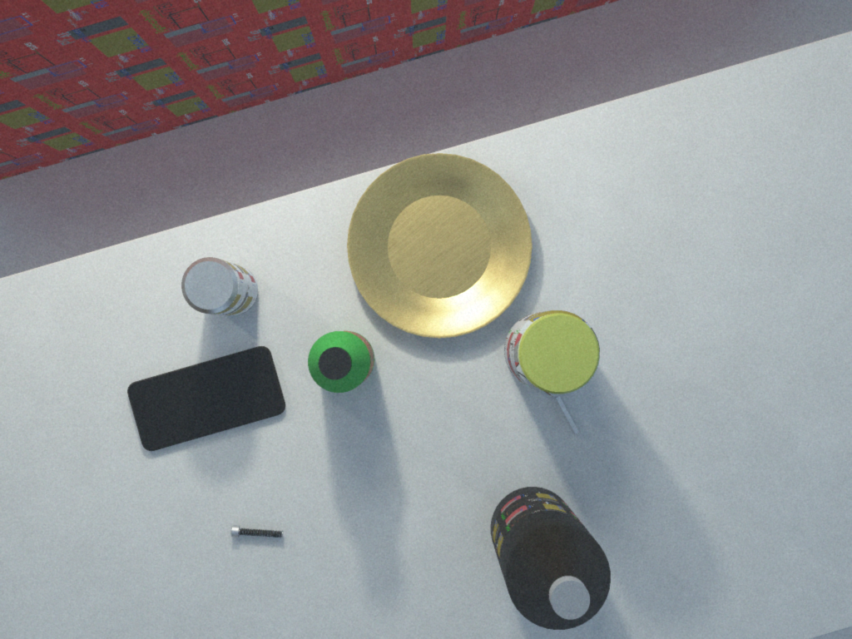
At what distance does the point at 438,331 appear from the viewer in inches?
45.63

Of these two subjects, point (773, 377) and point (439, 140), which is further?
point (439, 140)

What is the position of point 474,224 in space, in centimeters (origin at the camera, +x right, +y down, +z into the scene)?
(5.1, -10.0, 117.8)

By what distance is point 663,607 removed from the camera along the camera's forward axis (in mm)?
1179

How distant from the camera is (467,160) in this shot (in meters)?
1.16

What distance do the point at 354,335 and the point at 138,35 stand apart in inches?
23.94

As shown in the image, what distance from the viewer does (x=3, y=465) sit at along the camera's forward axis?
118.0 centimetres

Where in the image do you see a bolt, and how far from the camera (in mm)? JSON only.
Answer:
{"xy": [255, 532], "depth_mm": 1170}

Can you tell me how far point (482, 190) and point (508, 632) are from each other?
0.46 metres

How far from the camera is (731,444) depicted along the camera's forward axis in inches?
46.46

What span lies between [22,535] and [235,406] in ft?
0.86

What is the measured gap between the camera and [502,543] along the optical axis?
102.2 centimetres

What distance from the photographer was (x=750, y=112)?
1.18 meters

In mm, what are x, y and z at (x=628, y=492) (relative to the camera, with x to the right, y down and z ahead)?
(212, 181, 1180)

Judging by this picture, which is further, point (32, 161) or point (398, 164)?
point (32, 161)

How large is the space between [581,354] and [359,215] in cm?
28.5

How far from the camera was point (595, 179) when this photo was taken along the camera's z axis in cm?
118.3

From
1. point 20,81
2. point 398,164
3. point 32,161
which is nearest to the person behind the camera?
point 398,164
